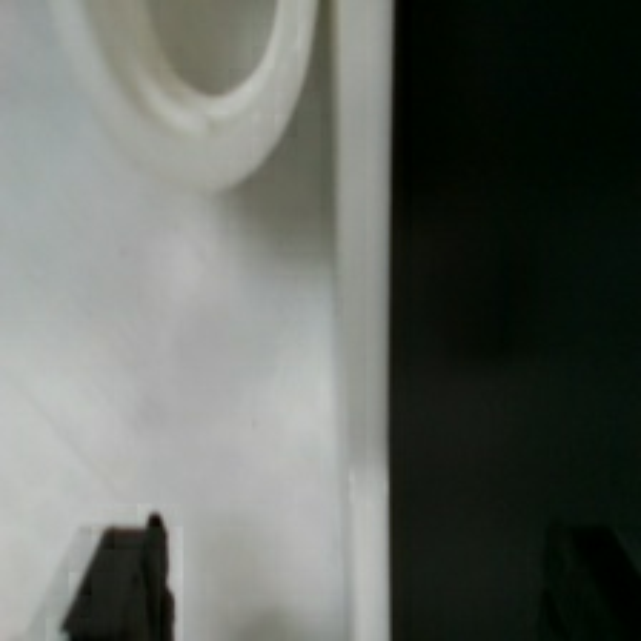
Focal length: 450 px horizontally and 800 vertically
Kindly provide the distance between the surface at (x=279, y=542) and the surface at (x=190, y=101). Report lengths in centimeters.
6.3
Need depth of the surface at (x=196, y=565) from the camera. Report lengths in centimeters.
11.5
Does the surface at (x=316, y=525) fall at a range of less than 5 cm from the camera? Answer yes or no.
No
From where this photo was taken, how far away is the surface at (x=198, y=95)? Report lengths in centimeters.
8.8
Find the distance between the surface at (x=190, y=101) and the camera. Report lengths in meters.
0.088
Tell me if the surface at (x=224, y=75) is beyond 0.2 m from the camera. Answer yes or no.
No
